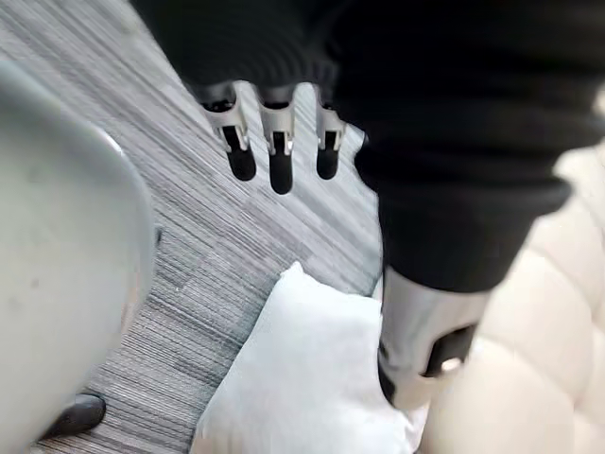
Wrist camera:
Measured from the camera, the closer of the pale grey cushion at (303, 378) and the spot at (246, 17) is the spot at (246, 17).
The depth offset of the spot at (55, 143) relative to the spot at (427, 355) is sixty millimetres.
The vector from the spot at (205, 410) to the pale grey cushion at (303, 378) has a length of two hundred twenty-three millimetres.
The 3D distance between the spot at (246, 17) and the spot at (475, 399) comes to five hundred thirty millimetres.
The spot at (475, 399) lies at roughly four hundred twenty-two millimetres from the camera.
